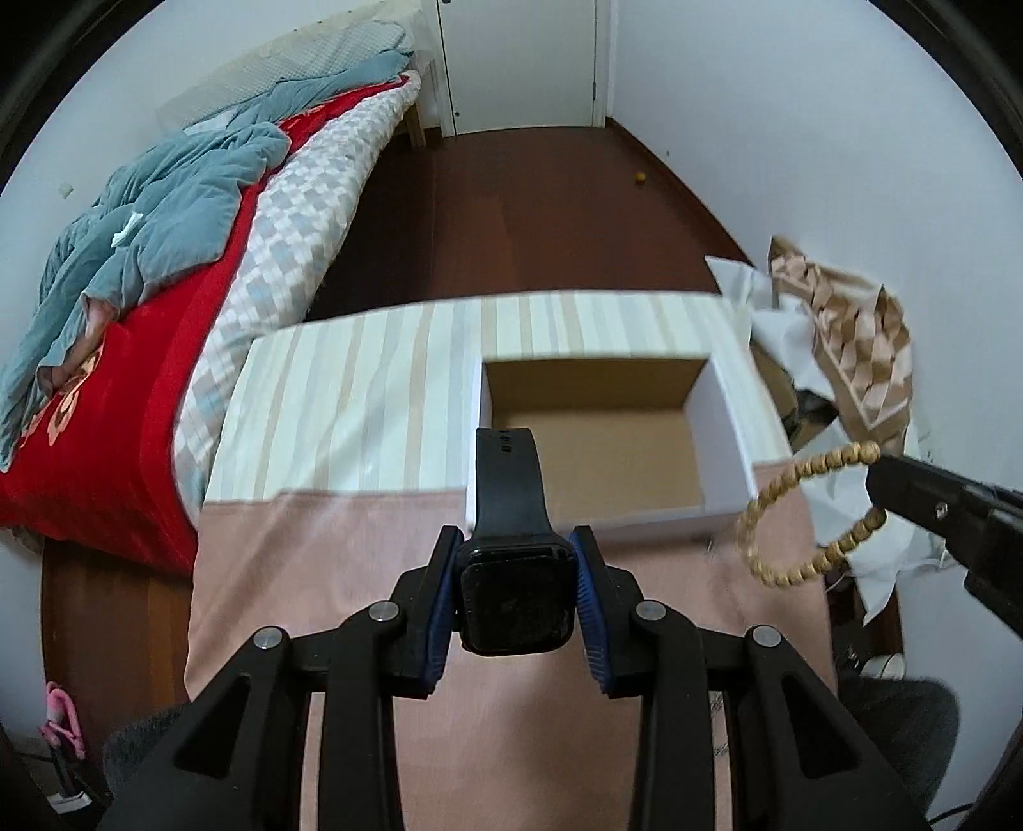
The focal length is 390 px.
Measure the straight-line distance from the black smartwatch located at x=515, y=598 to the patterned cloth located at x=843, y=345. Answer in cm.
87.2 cm
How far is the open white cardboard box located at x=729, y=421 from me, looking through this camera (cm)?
24.4 cm
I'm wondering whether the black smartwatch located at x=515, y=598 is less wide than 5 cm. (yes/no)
yes
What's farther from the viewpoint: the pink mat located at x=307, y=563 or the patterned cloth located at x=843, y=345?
the patterned cloth
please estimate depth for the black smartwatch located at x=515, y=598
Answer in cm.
10.1 cm
